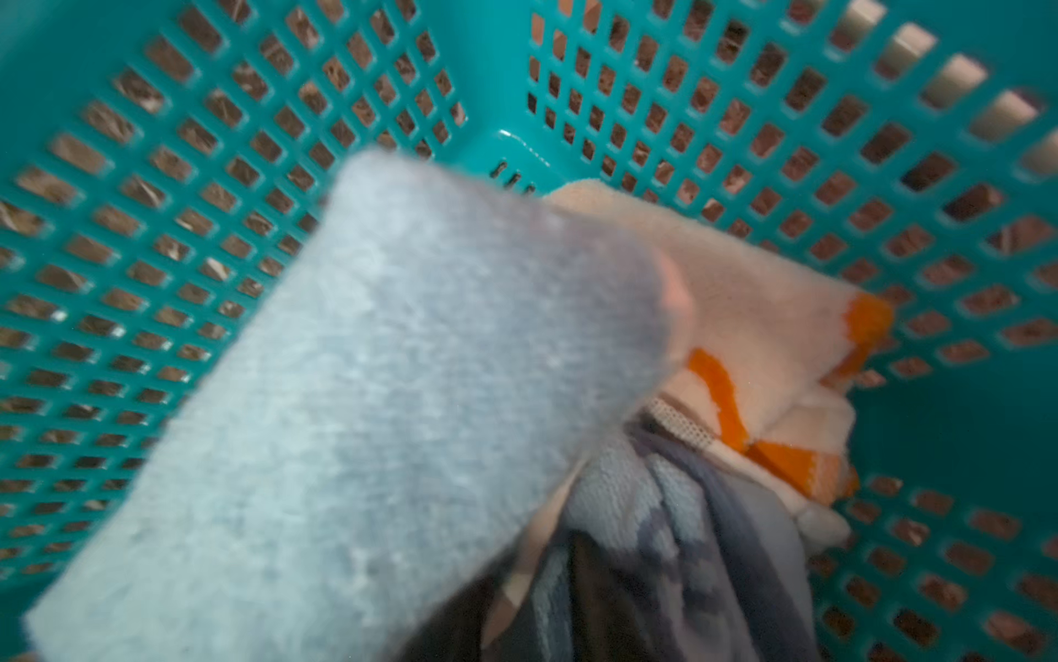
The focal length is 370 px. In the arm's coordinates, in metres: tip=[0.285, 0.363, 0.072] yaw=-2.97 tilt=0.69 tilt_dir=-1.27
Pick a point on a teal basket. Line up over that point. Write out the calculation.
Teal basket: pixel (802, 122)
Spot straight below the gripper: (529, 542)
Offset right in the image ≈ 0.068 m
Offset up in the image ≈ 0.095 m
Image right, in the arm's axes = (cos(yaw), sin(yaw)) = (cos(-2.97), sin(-2.97)) = (-0.985, -0.171)
Image up, in the arm's axes = (-sin(yaw), cos(yaw)) = (0.171, -0.985)
Move = offset right × image right + offset up × image up = 0.068 × (-0.985, -0.171) + 0.095 × (0.171, -0.985) = (-0.051, -0.105) m
Goal = tip + move = (0.285, 0.363) + (-0.051, -0.105) = (0.234, 0.258) m
Distance to move = √((-0.051)² + (-0.105)²) = 0.117 m
Already lined up (within 0.02 m)? 0.117 ≥ 0.02, so no
